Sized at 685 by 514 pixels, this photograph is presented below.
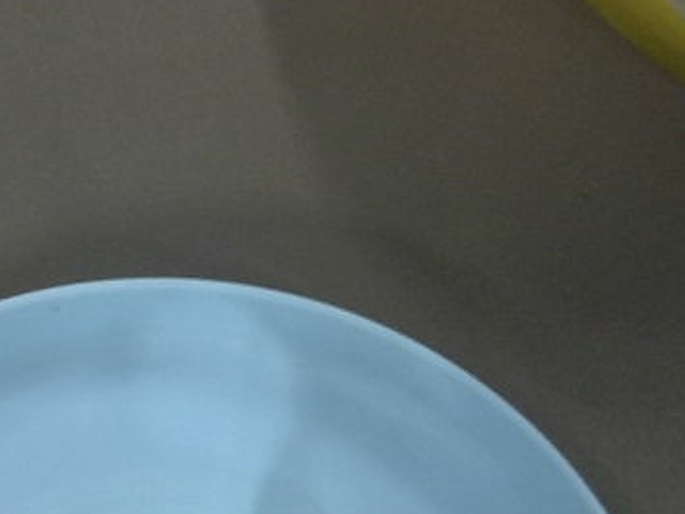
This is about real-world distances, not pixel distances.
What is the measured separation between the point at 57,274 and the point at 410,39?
0.270 ft

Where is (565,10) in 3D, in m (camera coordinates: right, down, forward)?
(0.043, -0.048, 0.185)

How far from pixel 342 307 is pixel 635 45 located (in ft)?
0.25

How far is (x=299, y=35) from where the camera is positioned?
176 mm

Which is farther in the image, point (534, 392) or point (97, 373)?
point (534, 392)

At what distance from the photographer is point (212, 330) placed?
0.524 ft

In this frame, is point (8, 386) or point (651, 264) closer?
point (8, 386)

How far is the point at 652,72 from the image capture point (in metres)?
0.19

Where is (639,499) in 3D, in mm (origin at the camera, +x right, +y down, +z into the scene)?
(59, 49, 186)

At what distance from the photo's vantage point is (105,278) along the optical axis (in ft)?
0.56

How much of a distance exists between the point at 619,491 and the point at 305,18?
0.11 metres

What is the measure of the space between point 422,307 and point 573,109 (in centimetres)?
4.9

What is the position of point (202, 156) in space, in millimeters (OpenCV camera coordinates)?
(-27, -20, 173)

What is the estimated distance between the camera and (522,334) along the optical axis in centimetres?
18.3

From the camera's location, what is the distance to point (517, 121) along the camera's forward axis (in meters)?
0.18

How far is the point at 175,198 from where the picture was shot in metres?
0.17

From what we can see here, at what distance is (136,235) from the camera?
0.561ft

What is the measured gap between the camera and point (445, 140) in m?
0.18

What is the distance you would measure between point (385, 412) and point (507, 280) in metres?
0.04
